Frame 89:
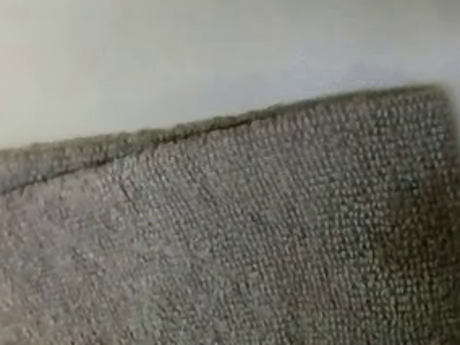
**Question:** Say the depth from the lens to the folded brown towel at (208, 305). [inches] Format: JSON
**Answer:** {"estimate_in": 5.6}

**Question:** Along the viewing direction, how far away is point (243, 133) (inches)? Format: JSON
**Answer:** {"estimate_in": 5.1}

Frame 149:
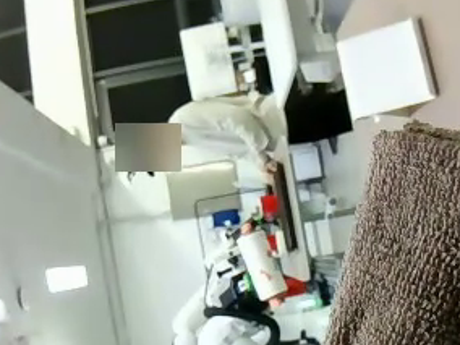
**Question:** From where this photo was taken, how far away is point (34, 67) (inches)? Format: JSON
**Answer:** {"estimate_in": 208.4}

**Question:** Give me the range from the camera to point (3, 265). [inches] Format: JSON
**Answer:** {"estimate_in": 134.5}

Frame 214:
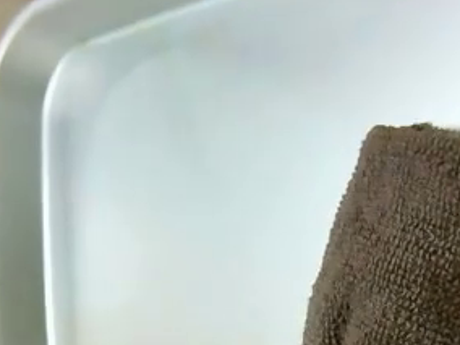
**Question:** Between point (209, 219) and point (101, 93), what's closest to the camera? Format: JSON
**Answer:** {"estimate": "point (209, 219)"}

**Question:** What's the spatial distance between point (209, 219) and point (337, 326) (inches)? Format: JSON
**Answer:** {"estimate_in": 3.2}

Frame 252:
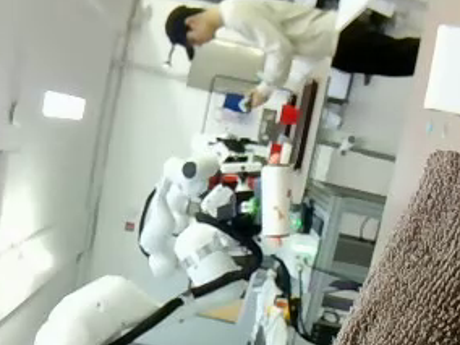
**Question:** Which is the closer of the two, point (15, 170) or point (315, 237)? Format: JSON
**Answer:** {"estimate": "point (315, 237)"}

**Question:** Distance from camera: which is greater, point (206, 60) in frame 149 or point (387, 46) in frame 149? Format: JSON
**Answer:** {"estimate": "point (206, 60) in frame 149"}

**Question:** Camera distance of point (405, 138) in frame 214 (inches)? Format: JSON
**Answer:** {"estimate_in": 5.2}

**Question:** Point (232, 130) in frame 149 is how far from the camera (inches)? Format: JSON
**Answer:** {"estimate_in": 98.4}

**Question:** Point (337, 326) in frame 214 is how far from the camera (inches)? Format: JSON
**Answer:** {"estimate_in": 5.1}

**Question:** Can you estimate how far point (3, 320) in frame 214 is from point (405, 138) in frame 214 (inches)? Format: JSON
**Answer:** {"estimate_in": 7.8}

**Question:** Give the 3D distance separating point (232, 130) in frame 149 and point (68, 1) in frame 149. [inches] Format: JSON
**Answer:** {"estimate_in": 133.6}

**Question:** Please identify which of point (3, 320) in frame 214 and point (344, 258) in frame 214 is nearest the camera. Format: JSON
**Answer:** {"estimate": "point (344, 258) in frame 214"}

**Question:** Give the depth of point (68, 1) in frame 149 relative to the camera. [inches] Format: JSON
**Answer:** {"estimate_in": 204.7}

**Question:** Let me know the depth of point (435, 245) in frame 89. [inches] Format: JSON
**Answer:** {"estimate_in": 4.9}

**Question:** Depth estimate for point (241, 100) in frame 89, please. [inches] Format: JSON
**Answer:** {"estimate_in": 5.3}

